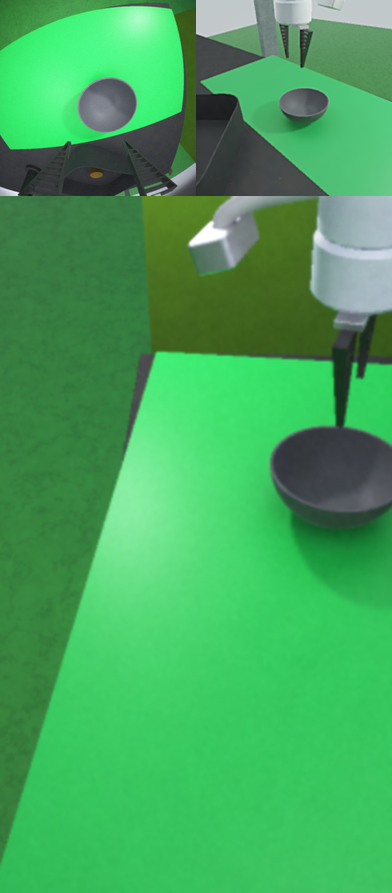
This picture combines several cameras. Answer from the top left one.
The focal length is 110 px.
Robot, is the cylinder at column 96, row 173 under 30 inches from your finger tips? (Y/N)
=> Y
